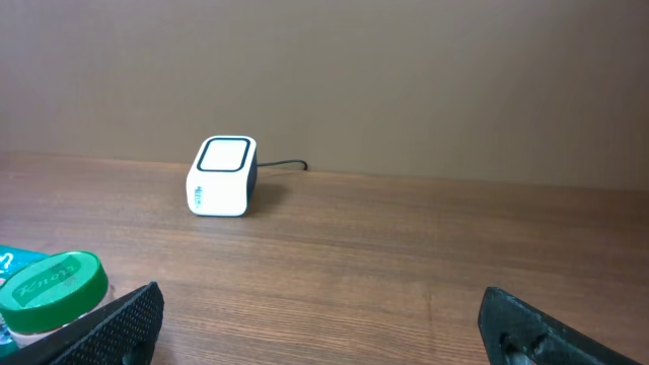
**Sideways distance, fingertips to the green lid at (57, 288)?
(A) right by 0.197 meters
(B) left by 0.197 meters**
B

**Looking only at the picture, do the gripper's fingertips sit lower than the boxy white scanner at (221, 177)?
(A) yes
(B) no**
A

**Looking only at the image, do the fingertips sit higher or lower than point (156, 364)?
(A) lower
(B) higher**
B

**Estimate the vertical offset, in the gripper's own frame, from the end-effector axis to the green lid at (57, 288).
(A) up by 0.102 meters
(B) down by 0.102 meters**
B

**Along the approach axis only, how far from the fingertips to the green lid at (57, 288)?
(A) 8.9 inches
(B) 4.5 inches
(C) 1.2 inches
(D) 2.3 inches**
B

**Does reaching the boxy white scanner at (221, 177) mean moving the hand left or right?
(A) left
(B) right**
A

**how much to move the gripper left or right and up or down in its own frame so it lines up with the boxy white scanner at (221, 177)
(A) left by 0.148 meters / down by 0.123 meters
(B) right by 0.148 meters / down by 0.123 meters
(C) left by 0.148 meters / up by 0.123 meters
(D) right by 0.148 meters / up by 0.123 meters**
A

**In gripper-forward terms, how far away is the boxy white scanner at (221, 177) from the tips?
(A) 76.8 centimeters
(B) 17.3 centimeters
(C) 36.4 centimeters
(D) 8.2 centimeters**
C

